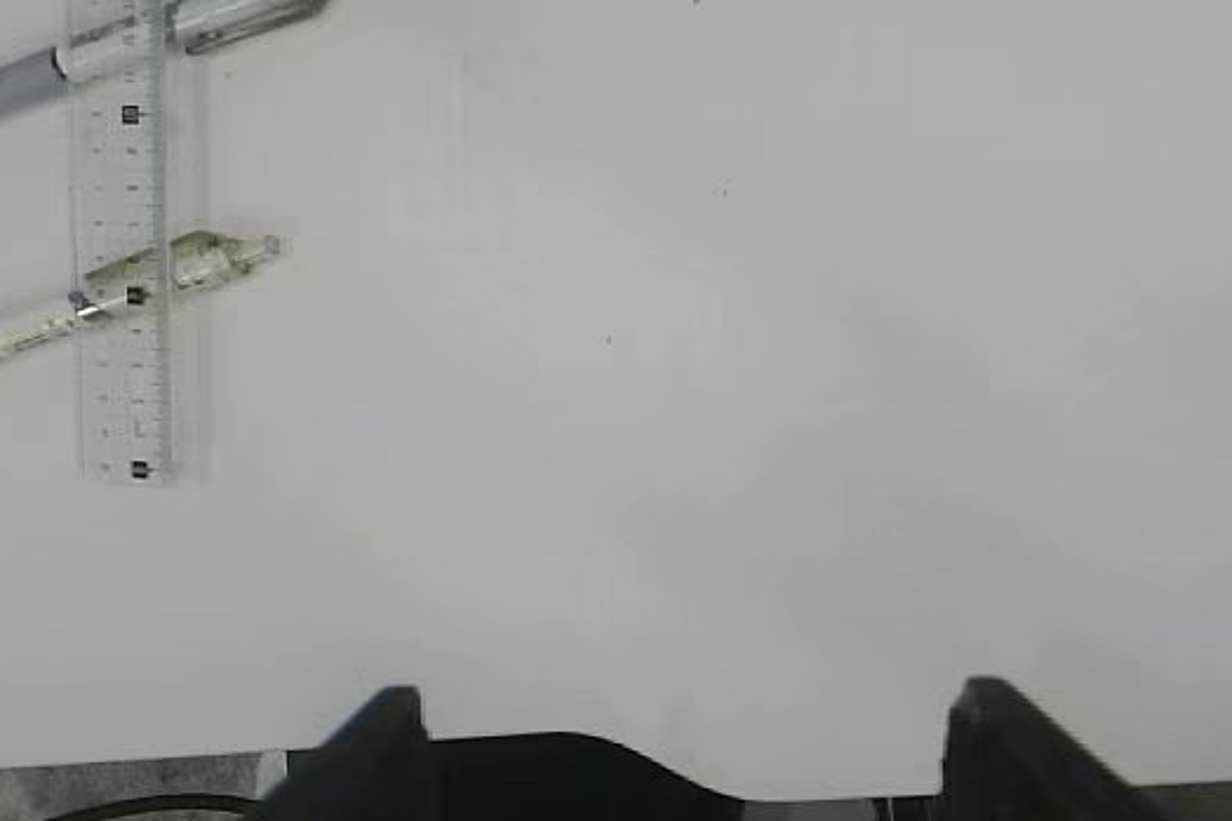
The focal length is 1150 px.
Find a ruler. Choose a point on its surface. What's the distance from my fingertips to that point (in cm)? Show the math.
Where the fingertips would meet: at (682, 714), depth ≈ 12.1 cm
Ruler: at (128, 389), depth ≈ 33.6 cm
Ahead = object depth - fingertip depth = 33.6 - 12.1 = 21.5 cm
Right of the fingertips ≈ -16.2 cm
Down from the fingertips ≈ -4.9 cm
Total distance = √(ahead² + right² + down²) = √(21.5² + (-16.2)² + (-4.9)²) = 27.4 cm
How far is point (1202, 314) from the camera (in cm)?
29.7
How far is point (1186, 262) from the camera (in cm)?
29.6
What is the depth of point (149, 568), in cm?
35.5
